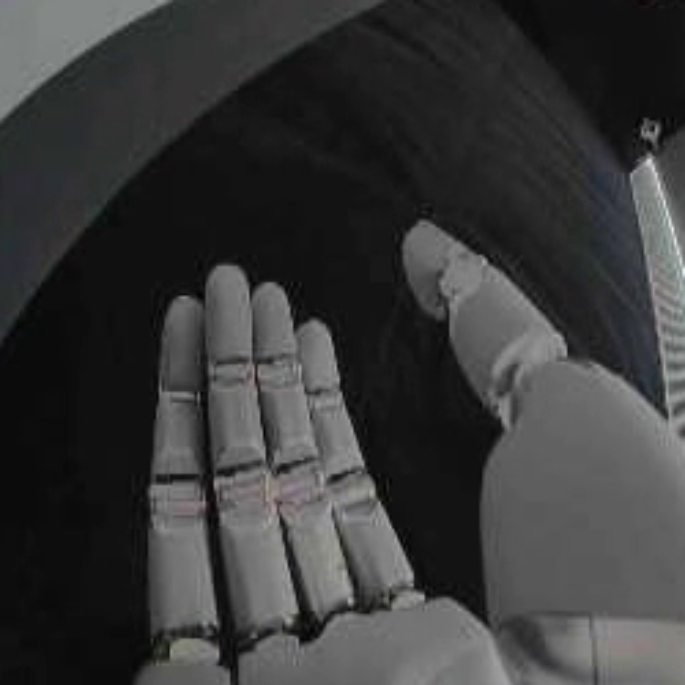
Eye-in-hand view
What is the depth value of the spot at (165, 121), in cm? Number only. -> 32.0
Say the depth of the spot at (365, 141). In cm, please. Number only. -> 101.1
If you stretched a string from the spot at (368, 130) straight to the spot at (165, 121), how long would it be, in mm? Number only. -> 820
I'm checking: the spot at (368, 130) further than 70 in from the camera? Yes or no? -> no
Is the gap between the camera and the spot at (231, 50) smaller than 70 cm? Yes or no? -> yes
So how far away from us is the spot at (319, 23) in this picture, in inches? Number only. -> 19.4
